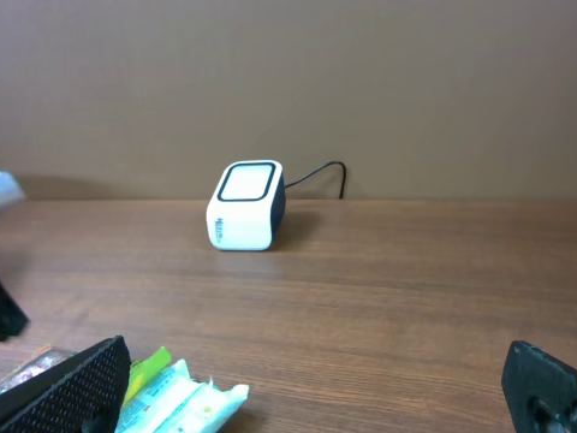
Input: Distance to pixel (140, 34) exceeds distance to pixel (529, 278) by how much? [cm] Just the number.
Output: 22.2
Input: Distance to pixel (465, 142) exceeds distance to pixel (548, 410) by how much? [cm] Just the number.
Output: 47.4
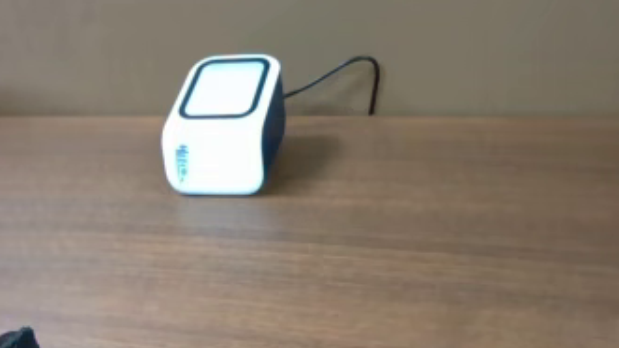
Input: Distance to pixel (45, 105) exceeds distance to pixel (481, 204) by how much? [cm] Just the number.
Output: 28.4
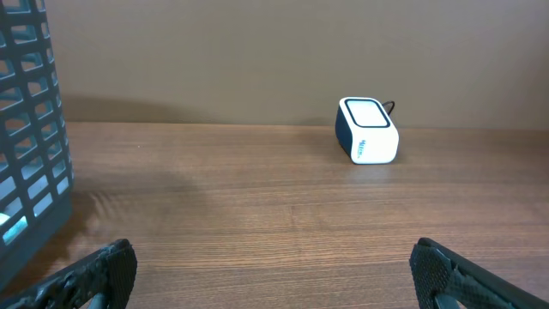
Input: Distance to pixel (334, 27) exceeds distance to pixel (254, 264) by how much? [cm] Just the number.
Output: 24.8
